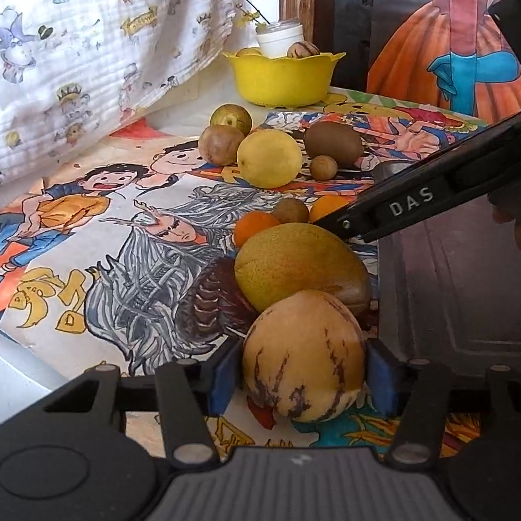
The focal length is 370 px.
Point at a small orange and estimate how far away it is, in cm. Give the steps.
Position in the image: (250, 218)
Opposite edges: (233, 236), (271, 214)
Span in pixels = sqrt((271 - 233)^2 + (236 - 214)^2) = 44 px
Actual span ≈ 2.9 cm
Depth = focal length * actual span / span in pixels = 370 * 2.9 / 44 = 24.4 cm
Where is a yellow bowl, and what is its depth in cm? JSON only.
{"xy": [264, 81], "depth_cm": 56.2}
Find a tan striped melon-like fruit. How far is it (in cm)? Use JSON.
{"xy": [303, 347], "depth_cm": 12.1}
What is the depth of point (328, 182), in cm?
36.0
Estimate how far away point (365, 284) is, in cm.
18.4
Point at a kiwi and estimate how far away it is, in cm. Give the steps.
Position in the image: (334, 139)
Opposite edges: (304, 134), (363, 152)
Span in pixels = sqrt((363 - 304)^2 + (152 - 134)^2) = 62 px
Actual span ≈ 6.5 cm
Depth = focal length * actual span / span in pixels = 370 * 6.5 / 62 = 38.8 cm
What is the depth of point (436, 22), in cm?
76.6
